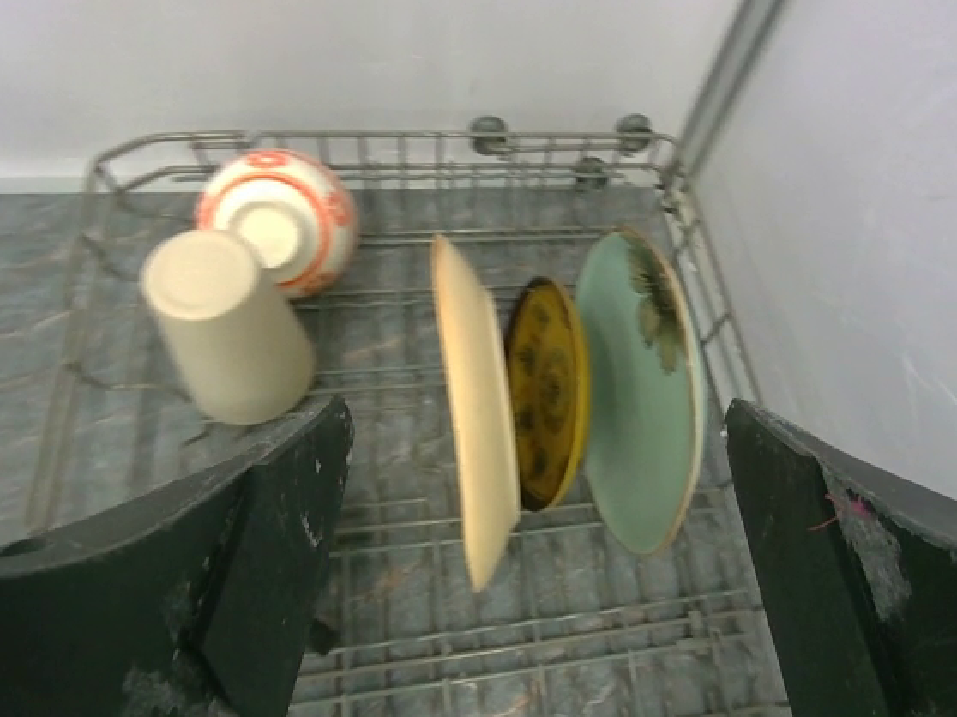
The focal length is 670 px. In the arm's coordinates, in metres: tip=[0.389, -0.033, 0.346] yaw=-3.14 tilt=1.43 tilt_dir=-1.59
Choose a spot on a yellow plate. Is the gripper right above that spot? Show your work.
Yellow plate: pixel (546, 343)
Spot straight below the gripper: (464, 633)
Gap right in the picture: about 0.041 m
Gap up in the picture: about 0.171 m
Picture right, in the arm's axes = (cos(yaw), sin(yaw)) = (cos(-3.14), sin(-3.14)) = (-1.000, -0.002)
Picture up, in the arm's axes = (-sin(yaw), cos(yaw)) = (0.002, -1.000)
Move = gap right * picture right + gap up * picture up = 0.041 * (-1.000, -0.002) + 0.171 * (0.002, -1.000) = (-0.041, -0.171) m
New position = tip + move = (0.389, -0.033) + (-0.041, -0.171) = (0.348, -0.204) m
Distance to move = sqrt((-0.041)^2 + (-0.171)^2) = 0.176 m
Lined up (within 0.02 m)? 0.176 >= 0.02, so no
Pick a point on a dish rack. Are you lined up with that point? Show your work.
Dish rack: pixel (589, 635)
Spot straight below the gripper: (464, 633)
Gap right in the picture: about 0.080 m
Gap up in the picture: about 0.000 m
Picture right, in the arm's axes = (cos(yaw), sin(yaw)) = (cos(-3.14), sin(-3.14)) = (-1.000, -0.002)
Picture up, in the arm's axes = (-sin(yaw), cos(yaw)) = (0.002, -1.000)
Move = gap right * picture right + gap up * picture up = 0.080 * (-1.000, -0.002) + 0.000 * (0.002, -1.000) = (-0.080, 0.000) m
New position = tip + move = (0.389, -0.033) + (-0.080, 0.000) = (0.309, -0.033) m
Distance to move = sqrt((-0.080)^2 + 0.000^2) = 0.080 m
Lined up (within 0.02 m)? 0.080 >= 0.02, so no
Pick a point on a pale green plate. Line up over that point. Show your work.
Pale green plate: pixel (645, 434)
Spot straight below the gripper: (464, 633)
Gap right in the picture: about 0.099 m
Gap up in the picture: about 0.100 m
Picture right, in the arm's axes = (cos(yaw), sin(yaw)) = (cos(-3.14), sin(-3.14)) = (-1.000, -0.002)
Picture up, in the arm's axes = (-sin(yaw), cos(yaw)) = (0.002, -1.000)
Move = gap right * picture right + gap up * picture up = 0.099 * (-1.000, -0.002) + 0.100 * (0.002, -1.000) = (-0.099, -0.100) m
New position = tip + move = (0.389, -0.033) + (-0.099, -0.100) = (0.290, -0.133) m
Distance to move = sqrt((-0.099)^2 + (-0.100)^2) = 0.141 m
Lined up before moving (within 0.02 m)? 0.141 >= 0.02, so no
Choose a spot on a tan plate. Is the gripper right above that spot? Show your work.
Tan plate: pixel (470, 338)
Spot straight below the gripper: (464, 633)
Gap right in the picture: about -0.012 m
Gap up in the picture: about 0.102 m
Picture right, in the arm's axes = (cos(yaw), sin(yaw)) = (cos(-3.14), sin(-3.14)) = (-1.000, -0.002)
Picture up, in the arm's axes = (-sin(yaw), cos(yaw)) = (0.002, -1.000)
Move = gap right * picture right + gap up * picture up = -0.012 * (-1.000, -0.002) + 0.102 * (0.002, -1.000) = (0.012, -0.102) m
New position = tip + move = (0.389, -0.033) + (0.012, -0.102) = (0.401, -0.135) m
Distance to move = sqrt(0.012^2 + (-0.102)^2) = 0.103 m
Lined up (within 0.02 m)? 0.103 >= 0.02, so no
